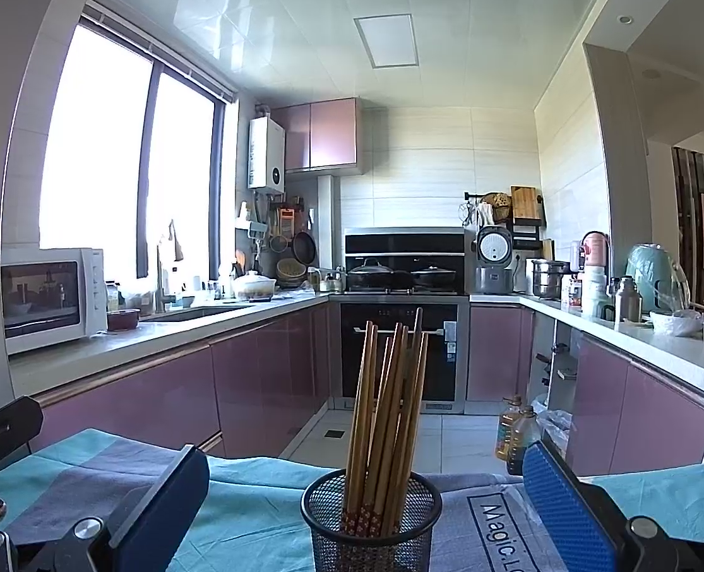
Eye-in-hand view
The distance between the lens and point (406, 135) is 282 centimetres.
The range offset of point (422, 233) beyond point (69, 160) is 151 centimetres.
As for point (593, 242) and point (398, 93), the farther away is point (398, 93).
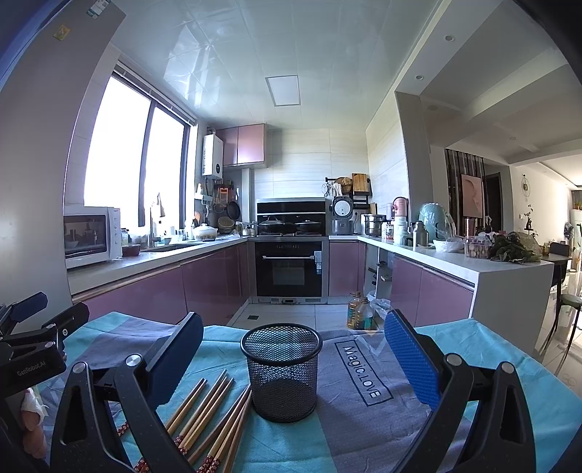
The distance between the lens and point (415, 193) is 159 centimetres.
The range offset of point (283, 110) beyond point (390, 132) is 39 centimetres.
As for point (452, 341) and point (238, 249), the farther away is point (238, 249).
